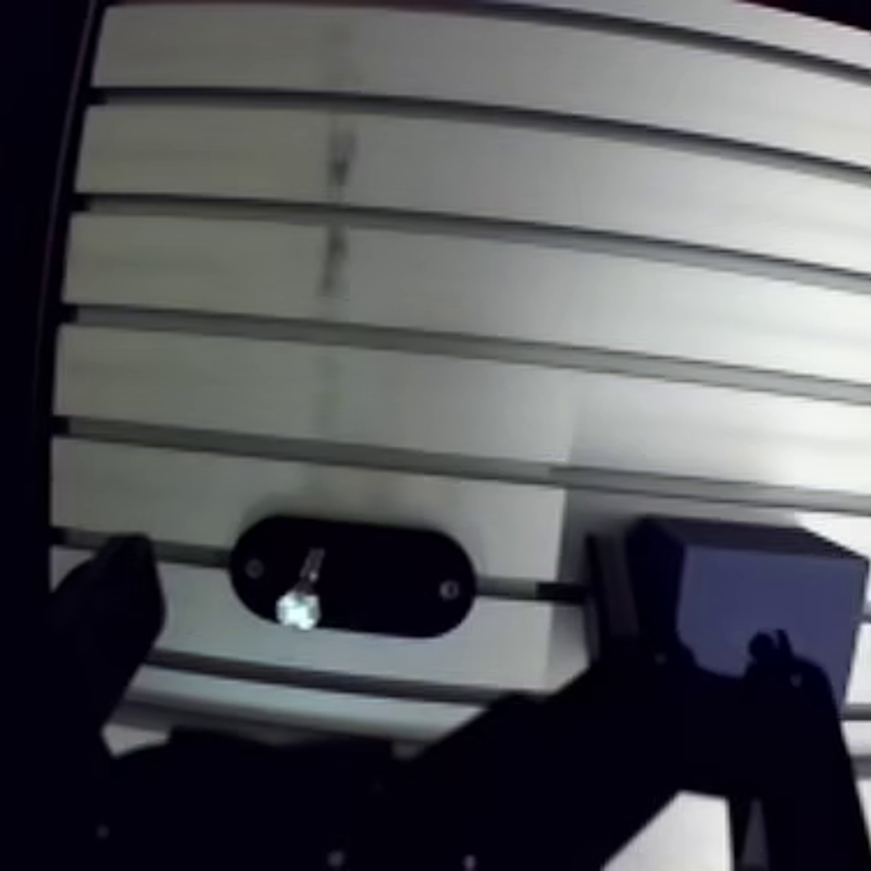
To find the blue-grey block seen at (733, 582) in a copy of this photo flipped top-to-bottom, should you look on the right or left?
right
Which way should the blue-grey block seen at (733, 582) slide to reach the nearer side edge of the photo, left or right?
right
